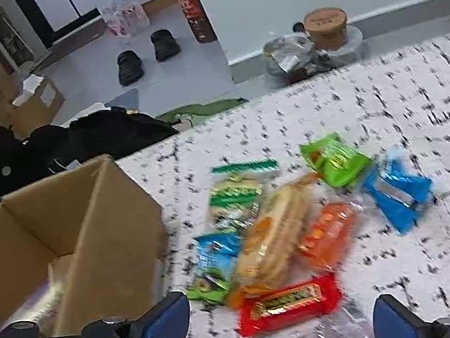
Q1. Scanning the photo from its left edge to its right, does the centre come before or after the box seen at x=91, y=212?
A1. after

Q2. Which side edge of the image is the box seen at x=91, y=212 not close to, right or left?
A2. right

